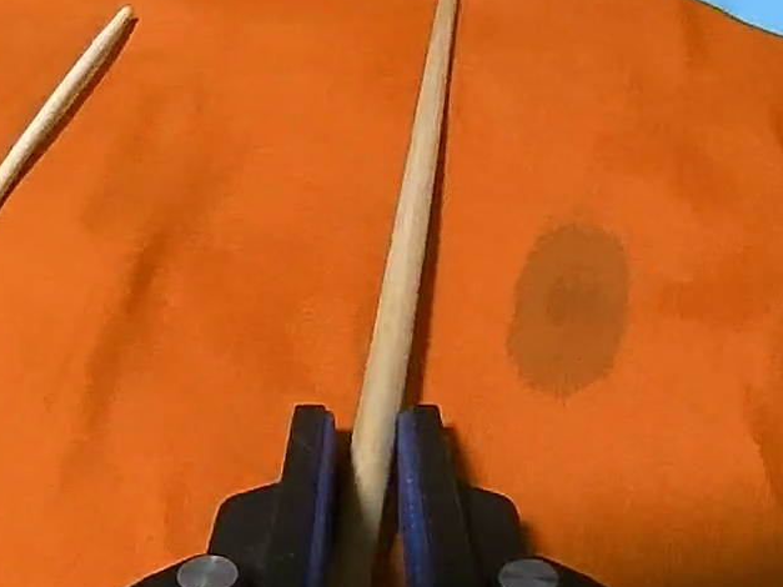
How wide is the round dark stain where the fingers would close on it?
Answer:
roughly 21 millimeters
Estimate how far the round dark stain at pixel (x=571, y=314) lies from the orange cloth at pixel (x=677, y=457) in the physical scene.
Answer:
roughly 32 millimeters
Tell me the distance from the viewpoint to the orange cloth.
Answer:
roughly 112 millimeters
